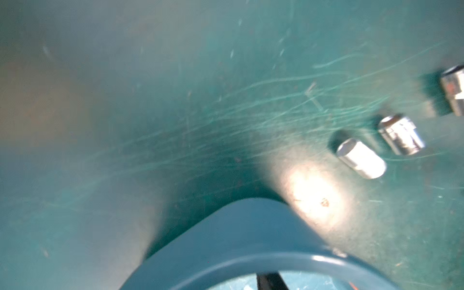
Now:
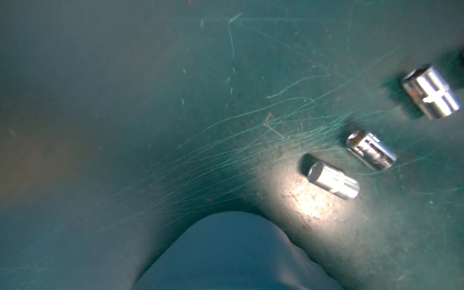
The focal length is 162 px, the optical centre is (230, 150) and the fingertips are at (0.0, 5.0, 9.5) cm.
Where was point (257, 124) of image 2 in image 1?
[299, 91]
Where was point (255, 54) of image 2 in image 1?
[312, 20]
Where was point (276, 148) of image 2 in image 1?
[312, 118]
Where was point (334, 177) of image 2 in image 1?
[363, 154]
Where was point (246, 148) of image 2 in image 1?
[284, 114]
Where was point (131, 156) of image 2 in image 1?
[168, 101]
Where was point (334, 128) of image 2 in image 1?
[370, 109]
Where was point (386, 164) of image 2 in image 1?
[413, 149]
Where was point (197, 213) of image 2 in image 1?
[223, 171]
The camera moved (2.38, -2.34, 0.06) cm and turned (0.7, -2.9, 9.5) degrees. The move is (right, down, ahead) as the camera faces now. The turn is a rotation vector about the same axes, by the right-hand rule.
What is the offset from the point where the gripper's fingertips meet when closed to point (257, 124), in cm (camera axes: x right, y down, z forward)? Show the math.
Match in image 1: (299, 91)
Lens distortion: small
Corrected for the turn = (299, 91) rotated by (-0.7, 2.9, -9.5) degrees = (298, 81)
Disparity in y = 81 − 124 = -43 px
Pixels from centre = 81 − 150 = -69 px
Depth = (focal length × move down − pixels from centre × move ahead) ÷ disparity = (162 × (-2.34) − (-69) × 0.06) ÷ (-43) = (-379.08 − (-4.14)) ÷ (-43) = -374.94 ÷ (-43) = 8.7 cm
Right of the camera = (x − centre x) × depth ÷ focal length = (257 − 230) × 8.7 ÷ 162 = 1.4 cm
Down from the camera = (y − centre y) × depth ÷ focal length = (124 − 150) × 8.7 ÷ 162 = -1.4 cm
From the fingertips = (right, down, depth) − fingertips = (1.4, -1.4, 8.7) − (0.0, 5.0, 9.5) = (1.4, -6.4, -0.8) cm
Between the fingers? no
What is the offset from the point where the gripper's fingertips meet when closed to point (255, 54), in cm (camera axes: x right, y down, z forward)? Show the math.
Match in image 1: (312, 20)
Lens distortion: small
Corrected for the turn = (312, 20) rotated by (-0.7, 2.9, -9.5) degrees = (299, 8)
Disparity in y = 8 − 54 = -46 px
Pixels from centre = 8 − 150 = -142 px
Depth = (focal length × move down − pixels from centre × move ahead) ÷ disparity = (162 × (-2.34) − (-142) × 0.06) ÷ (-46) = (-379.08 − (-8.52)) ÷ (-46) = -370.56 ÷ (-46) = 8.1 cm
Right of the camera ≈ 1.3 cm
Down from the camera ≈ -4.5 cm
From the fingertips = (right, down, depth) − fingertips = (1.3, -4.5, 8.1) − (0.0, 5.0, 9.5) = (1.3, -9.5, -1.4) cm
Between the fingers? no
